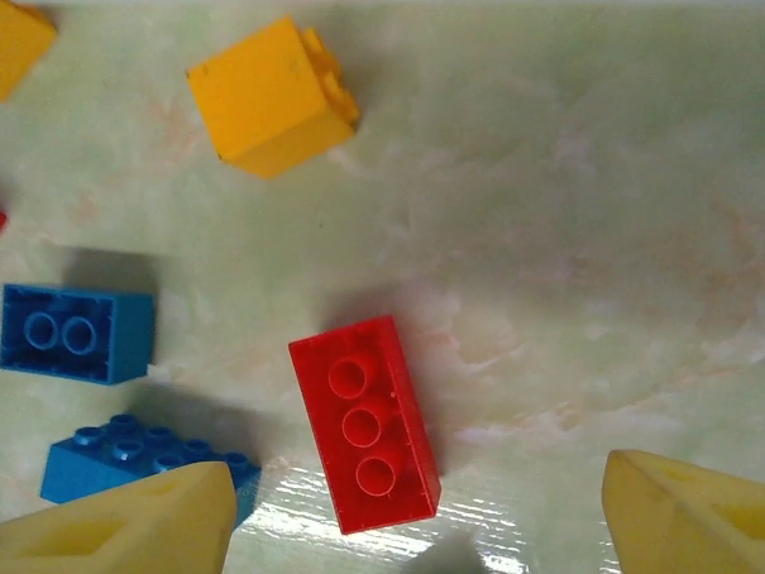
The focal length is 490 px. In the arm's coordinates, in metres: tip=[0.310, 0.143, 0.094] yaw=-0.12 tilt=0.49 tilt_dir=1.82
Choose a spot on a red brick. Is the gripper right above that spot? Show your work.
Red brick: at (364, 424)
Going straight down, the gripper lands at: (460, 394)
Offset right in the picture ≈ -0.030 m
Offset up in the picture ≈ -0.007 m
Picture right, in the arm's axes = (cos(yaw), sin(yaw)) = (cos(-0.12), sin(-0.12)) = (0.993, -0.120)
Picture up, in the arm's axes = (-sin(yaw), cos(yaw)) = (0.120, 0.993)
Move = offset right * picture right + offset up * picture up = -0.030 * (0.993, -0.120) + (-0.007) * (0.120, 0.993) = (-0.031, -0.003) m
Target = tip + move = (0.310, 0.143) + (-0.031, -0.003) = (0.279, 0.140) m
Length of the move = sqrt((-0.031)^2 + (-0.003)^2) = 0.031 m
Lined up (within 0.02 m)? 0.031 >= 0.02, so no
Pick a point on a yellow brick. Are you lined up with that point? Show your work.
Yellow brick: at (269, 95)
Going straight down, the gripper lands at: (460, 394)
Offset right in the picture ≈ -0.052 m
Offset up in the picture ≈ 0.096 m
Picture right, in the arm's axes = (cos(yaw), sin(yaw)) = (cos(-0.12), sin(-0.12)) = (0.993, -0.120)
Picture up, in the arm's axes = (-sin(yaw), cos(yaw)) = (0.120, 0.993)
Move = offset right * picture right + offset up * picture up = -0.052 * (0.993, -0.120) + 0.096 * (0.120, 0.993) = (-0.040, 0.102) m
Target = tip + move = (0.310, 0.143) + (-0.040, 0.102) = (0.270, 0.245) m
Length of the move = sqrt((-0.040)^2 + 0.102^2) = 0.110 m
Lined up (within 0.02 m)? 0.110 >= 0.02, so no
